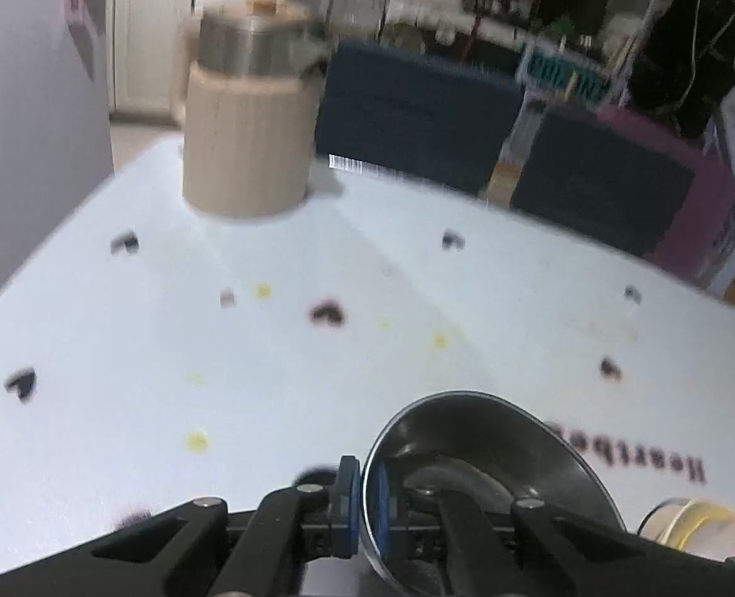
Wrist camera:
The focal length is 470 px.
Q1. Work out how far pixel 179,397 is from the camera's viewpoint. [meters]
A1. Approximately 0.307 m.

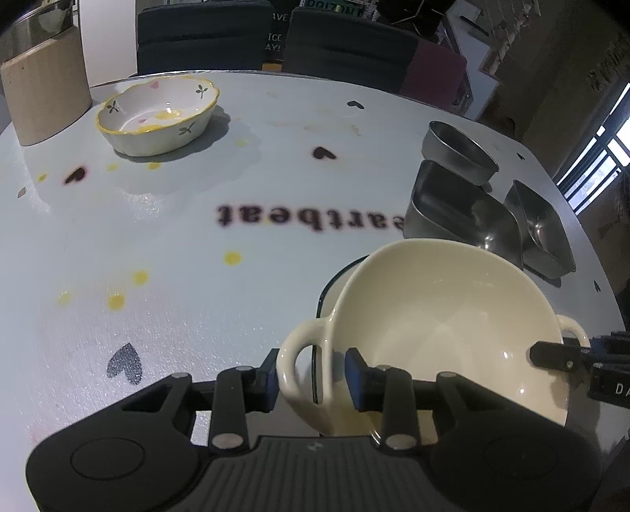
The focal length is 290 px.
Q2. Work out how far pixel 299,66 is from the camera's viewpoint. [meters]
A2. Approximately 0.643 m.

